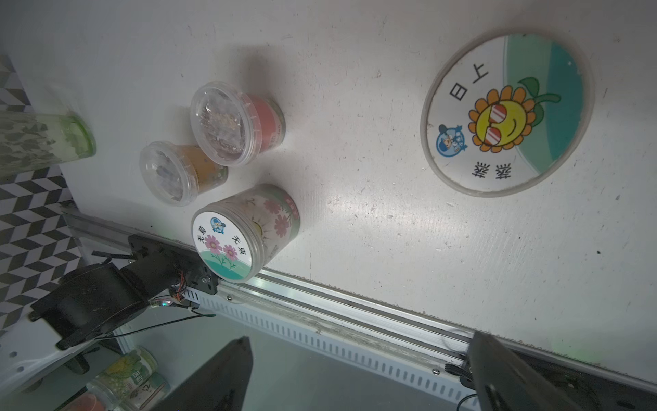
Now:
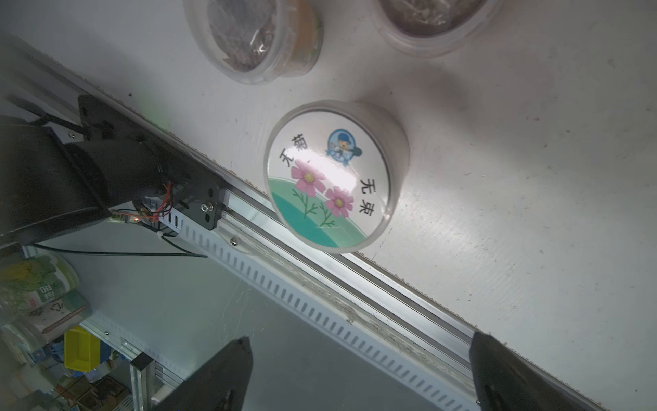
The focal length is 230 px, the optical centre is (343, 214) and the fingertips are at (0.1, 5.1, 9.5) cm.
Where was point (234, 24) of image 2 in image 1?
[169, 181]
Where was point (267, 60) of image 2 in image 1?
[184, 192]
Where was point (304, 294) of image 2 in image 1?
[284, 321]
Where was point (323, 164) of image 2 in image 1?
[215, 236]
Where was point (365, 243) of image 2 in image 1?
[254, 270]
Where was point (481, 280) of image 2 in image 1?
[379, 268]
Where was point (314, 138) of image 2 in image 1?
[205, 225]
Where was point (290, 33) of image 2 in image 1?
[190, 176]
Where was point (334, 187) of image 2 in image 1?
[225, 246]
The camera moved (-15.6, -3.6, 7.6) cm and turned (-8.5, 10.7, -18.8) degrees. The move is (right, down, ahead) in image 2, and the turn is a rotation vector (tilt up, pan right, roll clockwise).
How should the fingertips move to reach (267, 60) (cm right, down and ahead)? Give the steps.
Same point in image 1: (184, 192)
Lens distortion: small
Corrected for the turn = (184, 192) rotated by (8.5, -10.7, 18.8) degrees = (127, 80)
Shift in x = 127 - 267 = -140 px
Pixels from centre = 127 - 343 = -216 px
Depth = (focal length × move right - pixels from centre × move ahead) / shift = (230 × (-15.6) - (-216) × 7.6) / (-140) = (-3588 - (-1641.6)) / (-140) = -1946.4 / (-140) = 13.9 cm
Right of the camera ≈ -4.7 cm
Down from the camera ≈ -8.7 cm
From the fingertips = (right, down, depth) - fingertips = (-4.7, -8.7, 13.9) - (0.1, 5.1, 9.5) = (-4.8, -13.8, 4.4) cm
Between the fingers? no
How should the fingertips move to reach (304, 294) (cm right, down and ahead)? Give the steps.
Same point in image 1: (284, 321)
Lens distortion: small
Corrected for the turn = (284, 321) rotated by (8.5, -10.7, 18.8) degrees = (213, 257)
Shift in x = 213 - 304 = -91 px
Pixels from centre = 213 - 343 = -130 px
Depth = (focal length × move right - pixels from centre × move ahead) / shift = (230 × (-15.6) - (-130) × 7.6) / (-91) = (-3588 - (-988)) / (-91) = -2600 / (-91) = 28.6 cm
Right of the camera ≈ -4.8 cm
Down from the camera ≈ 9.3 cm
From the fingertips = (right, down, depth) - fingertips = (-4.8, 9.3, 28.6) - (0.1, 5.1, 9.5) = (-4.9, 4.2, 19.1) cm
Between the fingers? no
